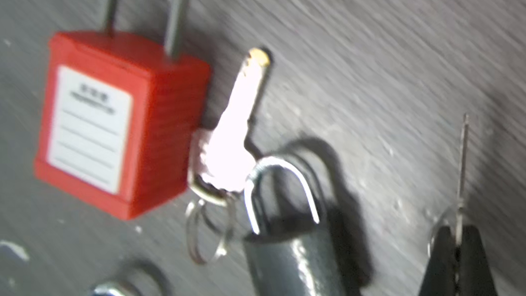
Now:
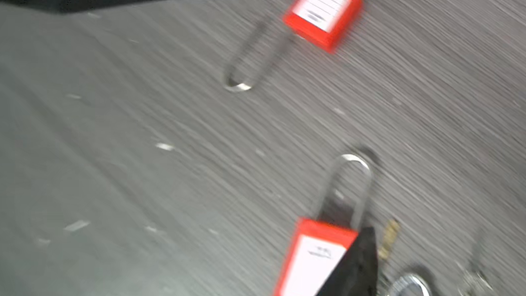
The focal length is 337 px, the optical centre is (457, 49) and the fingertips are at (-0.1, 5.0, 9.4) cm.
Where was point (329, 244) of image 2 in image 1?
[102, 84]
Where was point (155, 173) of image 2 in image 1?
out of view
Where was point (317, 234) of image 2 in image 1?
[79, 64]
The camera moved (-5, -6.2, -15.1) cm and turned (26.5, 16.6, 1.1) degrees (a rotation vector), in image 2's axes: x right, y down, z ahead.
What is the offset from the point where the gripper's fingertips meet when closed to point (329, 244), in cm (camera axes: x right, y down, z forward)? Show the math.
In image 1: (102, 84)
Lens distortion: small
With the camera's turn undone = (102, 84) rotated by (-26.5, -16.6, -1.1) degrees = (-377, 367)
Disparity in x = -377 - 329 = -706 px
Pixels from centre = -377 - 457 = -834 px
Depth = (focal length · move right - pixels from centre · move ahead) / disparity = (337 · (-5) - (-834) · (-15.1)) / (-706) = (-1685 - 12593.4) / (-706) = -14278.4 / (-706) = 20.2 cm
Right of the camera ≈ -7.7 cm
Down from the camera ≈ 10.9 cm
Offset = (right, down, depth) - fingertips = (-7.7, 10.9, 20.2) - (-0.1, 5.0, 9.4) = (-7.6, 5.9, 10.8) cm
Between the fingers? no
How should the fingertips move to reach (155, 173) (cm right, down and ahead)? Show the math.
In image 1: out of view, so can't triangulate
Estimated depth ≈ 22.3 cm
Right of the camera ≈ -20.0 cm
Down from the camera ≈ 7.7 cm
Offset = (right, down, depth) - fingertips = (-20.0, 7.7, 22.3) - (-0.1, 5.0, 9.4) = (-19.9, 2.7, 12.9) cm
Between the fingers? no
